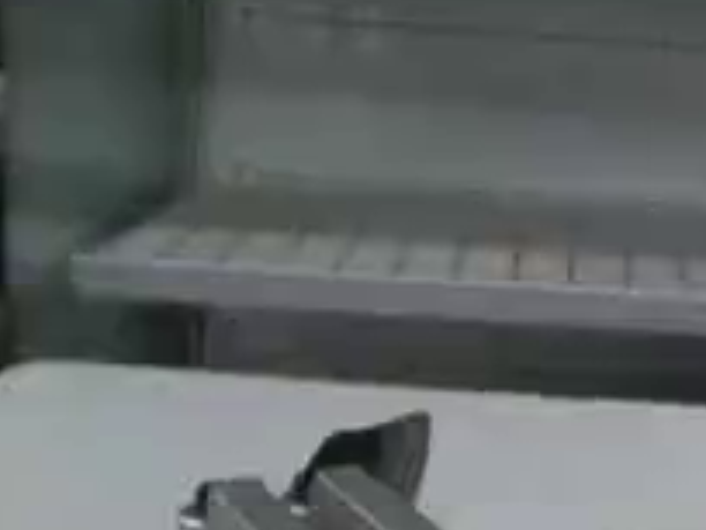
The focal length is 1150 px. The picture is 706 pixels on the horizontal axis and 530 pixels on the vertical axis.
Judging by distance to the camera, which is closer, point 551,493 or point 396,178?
point 551,493

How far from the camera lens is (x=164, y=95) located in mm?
1401

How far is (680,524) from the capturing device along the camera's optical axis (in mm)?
510

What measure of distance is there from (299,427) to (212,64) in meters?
0.917

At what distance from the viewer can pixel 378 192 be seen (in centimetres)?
142.8

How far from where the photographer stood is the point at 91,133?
122.2 centimetres

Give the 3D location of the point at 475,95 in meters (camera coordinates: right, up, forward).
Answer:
(0.153, 0.210, 1.414)

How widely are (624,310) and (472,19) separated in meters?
0.477

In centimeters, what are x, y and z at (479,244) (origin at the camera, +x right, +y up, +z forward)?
(13.7, 2.2, 122.7)

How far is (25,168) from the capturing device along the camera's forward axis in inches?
43.00

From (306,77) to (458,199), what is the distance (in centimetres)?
24.2

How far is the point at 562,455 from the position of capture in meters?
0.580

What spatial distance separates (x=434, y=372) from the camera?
4.756ft

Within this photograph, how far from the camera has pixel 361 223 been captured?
1311 mm

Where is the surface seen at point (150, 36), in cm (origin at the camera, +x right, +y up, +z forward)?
(-22.2, 25.9, 134.6)

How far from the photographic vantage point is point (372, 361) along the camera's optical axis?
1460 mm

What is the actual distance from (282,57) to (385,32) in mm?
132

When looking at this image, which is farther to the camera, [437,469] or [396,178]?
[396,178]

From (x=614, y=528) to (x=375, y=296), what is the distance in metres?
0.626

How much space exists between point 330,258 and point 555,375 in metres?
0.394
